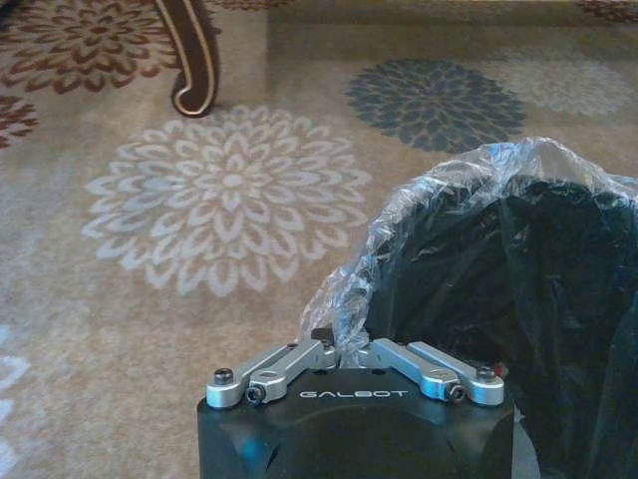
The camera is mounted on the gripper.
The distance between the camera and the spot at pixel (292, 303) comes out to 0.510 metres.
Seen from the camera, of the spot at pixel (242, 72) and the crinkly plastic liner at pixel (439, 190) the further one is the spot at pixel (242, 72).
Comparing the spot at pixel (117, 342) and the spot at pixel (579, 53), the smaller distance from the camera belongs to the spot at pixel (117, 342).
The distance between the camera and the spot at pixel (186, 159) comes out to 0.686 metres.
